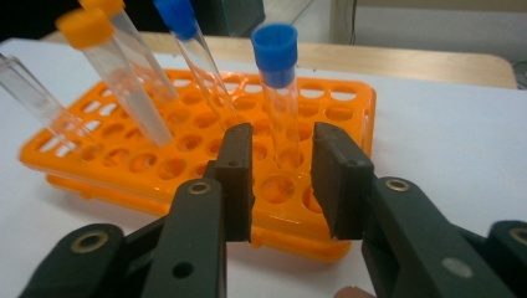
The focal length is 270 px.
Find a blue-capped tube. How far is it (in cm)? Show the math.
Pixel: (208, 75)
Edges: (189, 65), (211, 54)
Span in pixels = √((211 - 189)² + (65 - 54)²) = 25 px
Physical span ≈ 1.4 cm
Depth = focal length · physical span / span in pixels = 270 · 1.4 / 25 = 15.1 cm
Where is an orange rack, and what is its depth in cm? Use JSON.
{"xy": [131, 173], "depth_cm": 16.7}
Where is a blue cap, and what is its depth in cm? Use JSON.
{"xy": [183, 30], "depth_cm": 13.5}
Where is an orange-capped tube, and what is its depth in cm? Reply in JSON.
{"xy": [85, 26], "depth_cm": 12.0}
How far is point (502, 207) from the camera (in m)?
0.17
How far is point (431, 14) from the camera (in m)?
1.70
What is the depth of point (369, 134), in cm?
16.6
